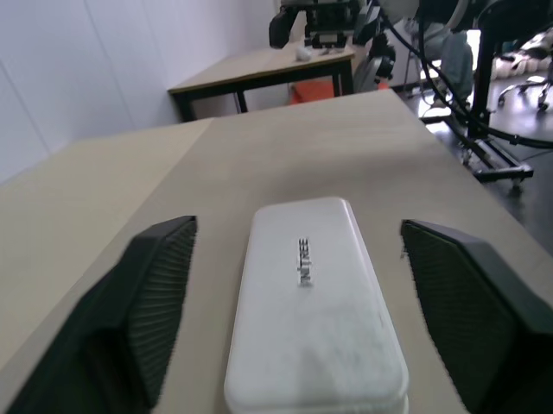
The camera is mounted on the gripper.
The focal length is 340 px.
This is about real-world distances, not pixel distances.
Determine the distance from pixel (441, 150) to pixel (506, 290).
40.7 centimetres

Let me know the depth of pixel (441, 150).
42.3 centimetres

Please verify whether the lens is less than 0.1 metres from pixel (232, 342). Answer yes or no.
no

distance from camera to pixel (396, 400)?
14.3 centimetres

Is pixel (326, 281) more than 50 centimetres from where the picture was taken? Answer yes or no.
no

